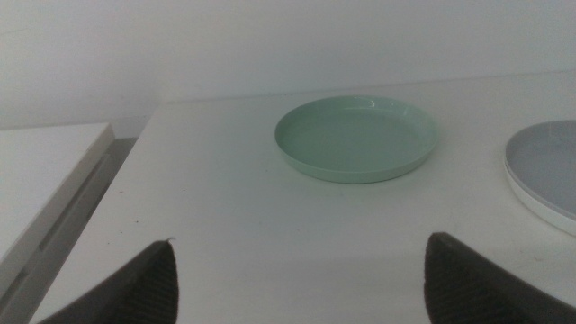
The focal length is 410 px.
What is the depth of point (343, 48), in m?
0.59
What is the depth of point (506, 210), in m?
0.36
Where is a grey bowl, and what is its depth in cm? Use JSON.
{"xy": [549, 166], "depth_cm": 39.8}
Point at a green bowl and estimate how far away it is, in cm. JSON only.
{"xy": [357, 138], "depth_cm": 48.3}
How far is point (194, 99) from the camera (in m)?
0.63
